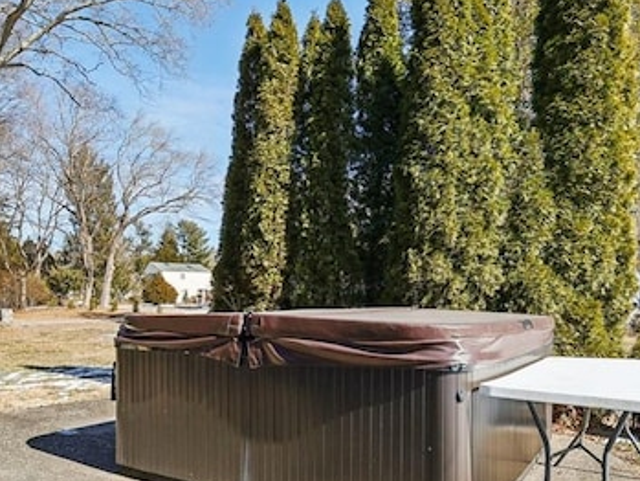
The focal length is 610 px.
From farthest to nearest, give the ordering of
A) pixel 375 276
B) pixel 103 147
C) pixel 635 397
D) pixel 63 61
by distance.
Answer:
pixel 103 147 > pixel 63 61 > pixel 375 276 > pixel 635 397

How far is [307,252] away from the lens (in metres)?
6.53

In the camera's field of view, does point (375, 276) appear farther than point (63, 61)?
No

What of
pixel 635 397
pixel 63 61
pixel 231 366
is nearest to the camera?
pixel 635 397

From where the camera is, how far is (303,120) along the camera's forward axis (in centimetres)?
687

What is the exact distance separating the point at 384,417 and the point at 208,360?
1194 millimetres

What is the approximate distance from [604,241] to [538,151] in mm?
1019

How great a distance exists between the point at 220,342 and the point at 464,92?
11.7 ft

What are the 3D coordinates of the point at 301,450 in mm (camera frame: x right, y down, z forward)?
(-96, 1110, 3171)

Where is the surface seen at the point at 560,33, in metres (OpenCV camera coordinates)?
(2.28, -1.95, 5.88)

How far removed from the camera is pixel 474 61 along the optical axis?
5.82 meters

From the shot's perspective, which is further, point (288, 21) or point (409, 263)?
point (288, 21)

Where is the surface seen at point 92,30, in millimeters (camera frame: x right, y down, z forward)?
(-5843, -5376, 15886)

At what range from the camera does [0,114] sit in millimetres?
21650

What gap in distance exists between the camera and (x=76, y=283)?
102 feet

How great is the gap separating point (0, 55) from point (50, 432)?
13655 millimetres

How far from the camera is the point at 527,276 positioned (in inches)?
218

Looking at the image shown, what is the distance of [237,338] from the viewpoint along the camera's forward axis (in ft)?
11.1

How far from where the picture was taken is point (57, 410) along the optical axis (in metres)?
6.06

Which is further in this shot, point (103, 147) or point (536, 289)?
point (103, 147)

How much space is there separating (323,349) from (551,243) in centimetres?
339

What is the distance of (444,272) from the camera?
18.1 ft

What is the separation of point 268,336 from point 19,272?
27.1m
